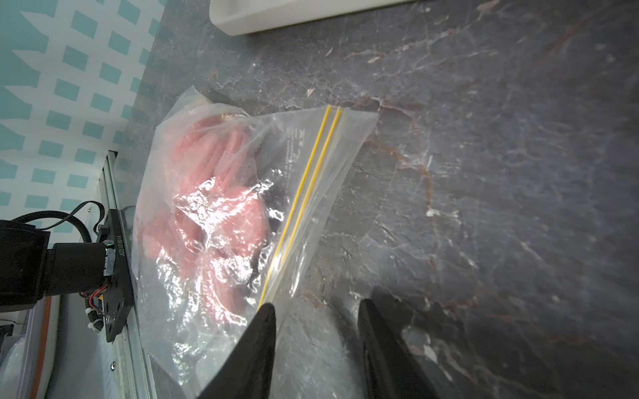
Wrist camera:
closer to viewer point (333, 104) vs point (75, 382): Point (333, 104)
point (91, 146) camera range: 49.1 cm
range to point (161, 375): 20.1 cm
